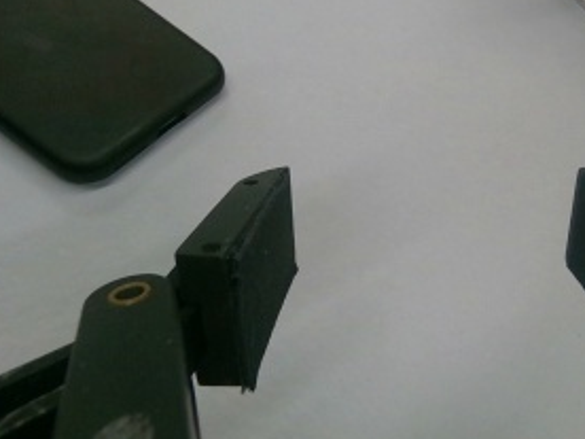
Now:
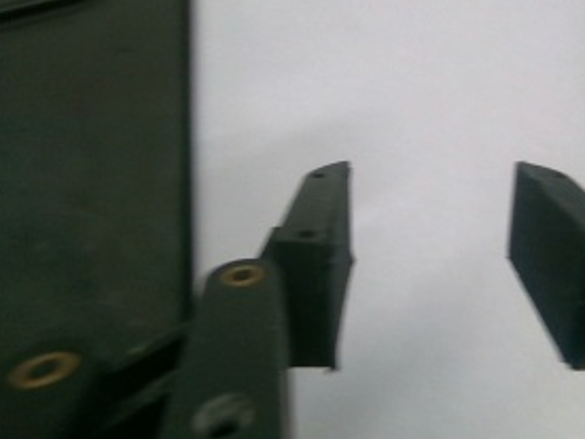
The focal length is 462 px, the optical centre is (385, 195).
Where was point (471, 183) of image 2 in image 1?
[301, 97]
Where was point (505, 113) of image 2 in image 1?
[343, 50]
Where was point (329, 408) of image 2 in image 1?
[135, 244]
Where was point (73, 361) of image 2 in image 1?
on the gripper
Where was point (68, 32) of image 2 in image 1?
out of view
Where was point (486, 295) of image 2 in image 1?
[304, 178]
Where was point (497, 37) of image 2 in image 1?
out of view
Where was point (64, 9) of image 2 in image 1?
out of view
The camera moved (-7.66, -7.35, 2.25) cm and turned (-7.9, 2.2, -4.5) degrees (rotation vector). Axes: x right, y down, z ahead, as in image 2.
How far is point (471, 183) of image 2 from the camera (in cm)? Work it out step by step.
Match in image 1: (301, 97)
Lens distortion: small
Without the rotation = (301, 97) rotated by (7.9, -2.2, 4.5) degrees = (290, 20)
Shift in x = 290 - 471 = -181 px
Pixels from centre = 290 - 385 = -95 px
Depth = (focal length * move right - pixels from centre * move ahead) / shift = (462 * (-7.66) - (-95) * 2.25) / (-181) = (-3538.92 - (-213.75)) / (-181) = -3325.17 / (-181) = 18.4 cm
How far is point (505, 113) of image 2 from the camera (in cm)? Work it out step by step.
Match in image 1: (343, 50)
Lens distortion: small
Without the rotation = (343, 50) rotated by (7.9, -2.2, 4.5) degrees = (337, -28)
Shift in x = 337 - 505 = -168 px
Pixels from centre = 337 - 385 = -48 px
Depth = (focal length * move right - pixels from centre * move ahead) / shift = (462 * (-7.66) - (-48) * 2.25) / (-168) = (-3538.92 - (-108)) / (-168) = -3430.92 / (-168) = 20.4 cm
